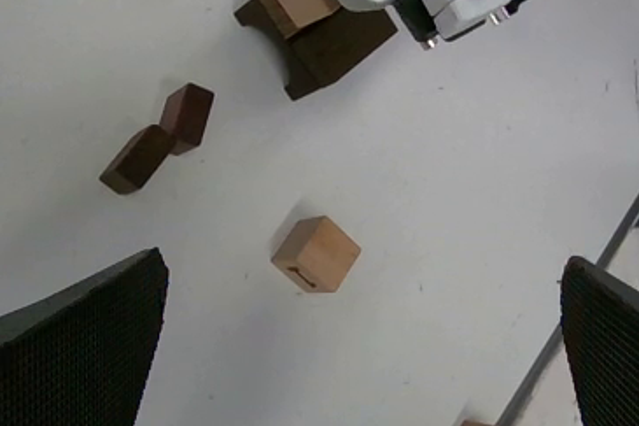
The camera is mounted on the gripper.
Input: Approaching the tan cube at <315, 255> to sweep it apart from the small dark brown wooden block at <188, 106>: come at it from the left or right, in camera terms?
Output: left
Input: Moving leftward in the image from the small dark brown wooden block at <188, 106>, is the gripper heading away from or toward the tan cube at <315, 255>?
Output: away from
